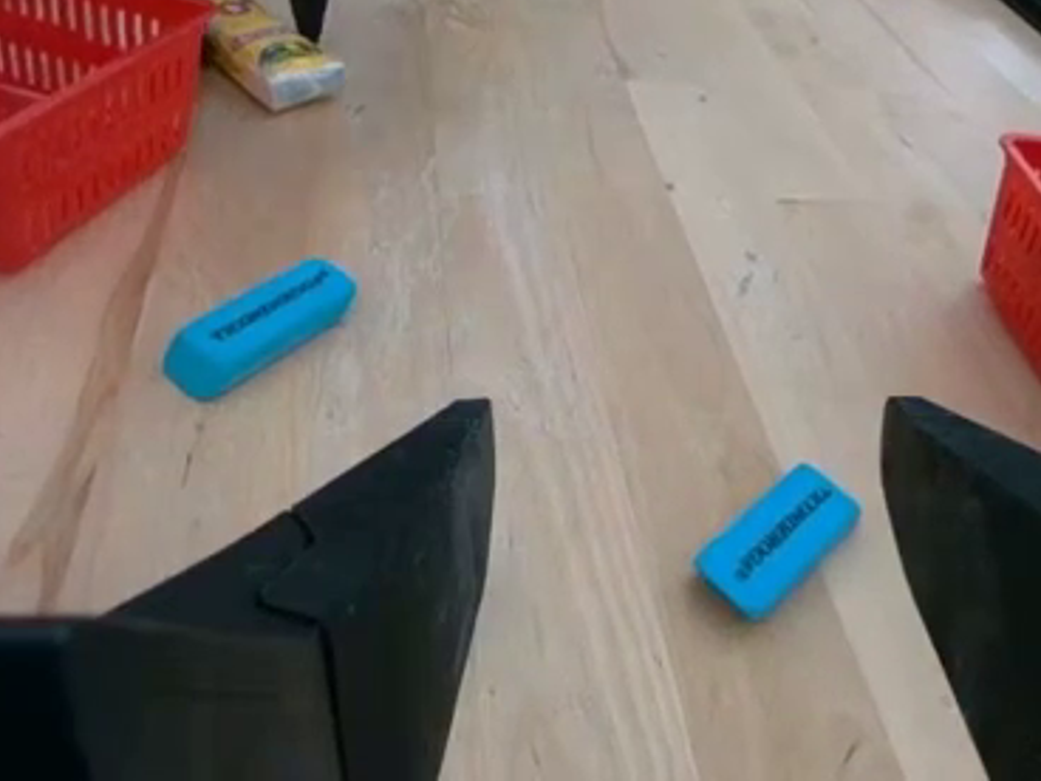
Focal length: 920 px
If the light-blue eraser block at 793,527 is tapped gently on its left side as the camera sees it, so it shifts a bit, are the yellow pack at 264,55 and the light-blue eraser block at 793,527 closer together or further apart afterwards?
further apart

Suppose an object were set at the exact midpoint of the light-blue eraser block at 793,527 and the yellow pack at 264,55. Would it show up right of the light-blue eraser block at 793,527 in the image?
no

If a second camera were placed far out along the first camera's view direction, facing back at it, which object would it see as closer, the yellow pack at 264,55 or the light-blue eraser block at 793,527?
the yellow pack

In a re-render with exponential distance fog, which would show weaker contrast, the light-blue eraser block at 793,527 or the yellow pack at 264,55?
the yellow pack

